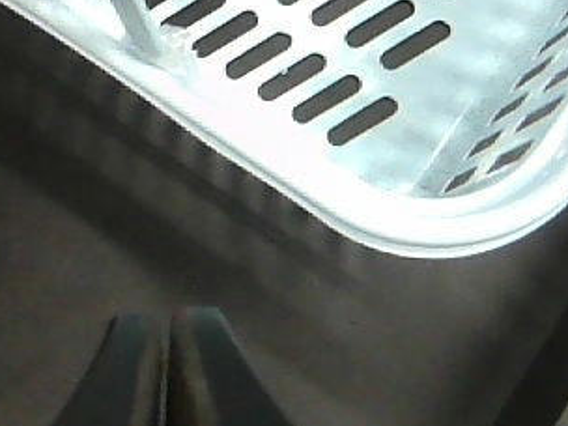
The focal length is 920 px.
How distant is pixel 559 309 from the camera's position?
1.271 feet

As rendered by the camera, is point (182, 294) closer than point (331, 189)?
No

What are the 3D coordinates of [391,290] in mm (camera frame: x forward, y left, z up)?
(389, -43, -31)

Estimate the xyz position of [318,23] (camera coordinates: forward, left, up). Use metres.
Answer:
(0.407, -0.015, 0.083)

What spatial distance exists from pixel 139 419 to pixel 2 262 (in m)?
0.323

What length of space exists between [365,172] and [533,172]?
0.466 feet

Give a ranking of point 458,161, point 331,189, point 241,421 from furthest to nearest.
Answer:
1. point 458,161
2. point 331,189
3. point 241,421

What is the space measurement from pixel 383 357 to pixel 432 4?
15.0cm

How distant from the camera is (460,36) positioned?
0.403 m

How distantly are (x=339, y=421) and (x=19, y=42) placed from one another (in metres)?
0.215

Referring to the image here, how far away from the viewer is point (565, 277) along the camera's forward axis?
0.389 metres

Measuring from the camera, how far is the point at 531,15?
1.318 feet

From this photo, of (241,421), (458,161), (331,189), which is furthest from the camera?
(458,161)

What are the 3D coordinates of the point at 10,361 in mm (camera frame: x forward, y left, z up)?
(390, 116, -63)

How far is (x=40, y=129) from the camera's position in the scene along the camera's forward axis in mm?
403

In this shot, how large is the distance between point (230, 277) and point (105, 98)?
3.82 inches

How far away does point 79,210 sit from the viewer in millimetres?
397

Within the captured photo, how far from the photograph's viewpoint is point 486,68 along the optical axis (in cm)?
40.0

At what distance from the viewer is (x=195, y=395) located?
96mm

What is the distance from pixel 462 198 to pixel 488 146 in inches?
3.12

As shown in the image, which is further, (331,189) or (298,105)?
(298,105)

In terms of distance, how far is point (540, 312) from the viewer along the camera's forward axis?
38.7cm

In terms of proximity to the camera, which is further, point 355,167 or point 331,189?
point 355,167
